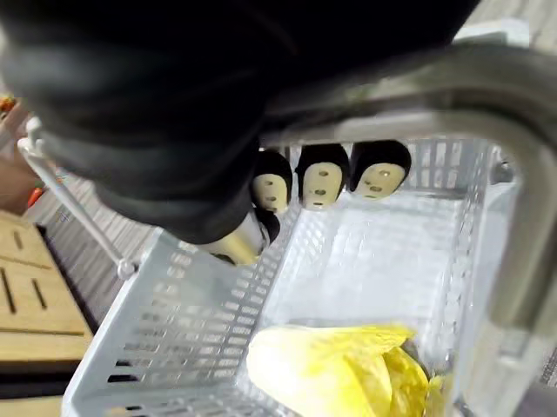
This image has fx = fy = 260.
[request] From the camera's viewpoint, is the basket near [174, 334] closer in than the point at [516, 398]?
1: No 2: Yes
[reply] 1
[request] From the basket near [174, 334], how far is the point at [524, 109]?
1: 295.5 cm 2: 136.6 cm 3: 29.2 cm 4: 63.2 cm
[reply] 3
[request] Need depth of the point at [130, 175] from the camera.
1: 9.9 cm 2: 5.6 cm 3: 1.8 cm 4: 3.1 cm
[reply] 2
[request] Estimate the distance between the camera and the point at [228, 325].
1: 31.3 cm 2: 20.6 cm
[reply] 1
